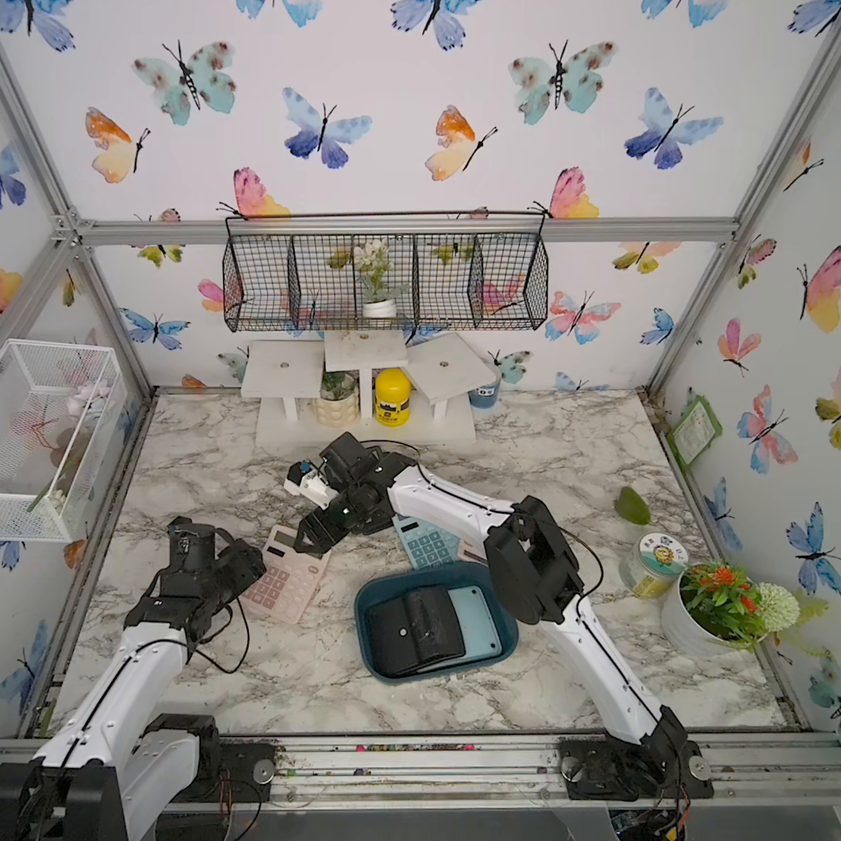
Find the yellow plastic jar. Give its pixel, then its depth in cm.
(393, 388), 107.2 cm
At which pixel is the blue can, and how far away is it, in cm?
(485, 397), 116.8 cm
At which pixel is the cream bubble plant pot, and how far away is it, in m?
(337, 404), 1.100 m
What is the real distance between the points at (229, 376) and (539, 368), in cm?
70.3
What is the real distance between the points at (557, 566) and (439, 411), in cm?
55.4
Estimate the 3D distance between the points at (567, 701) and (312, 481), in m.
0.523
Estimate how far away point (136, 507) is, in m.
1.039
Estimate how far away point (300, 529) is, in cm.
87.9
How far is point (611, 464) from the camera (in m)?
1.105
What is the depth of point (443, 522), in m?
0.688
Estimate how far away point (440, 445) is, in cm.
113.5
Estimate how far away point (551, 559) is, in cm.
63.4
